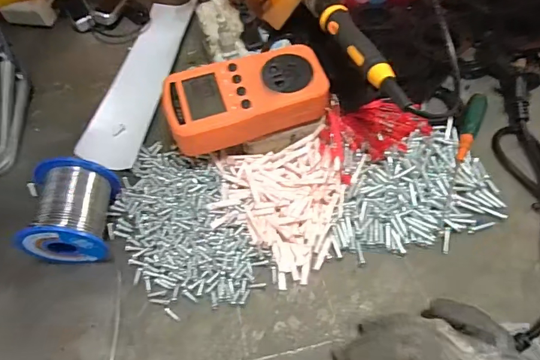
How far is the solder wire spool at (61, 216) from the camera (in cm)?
32.9
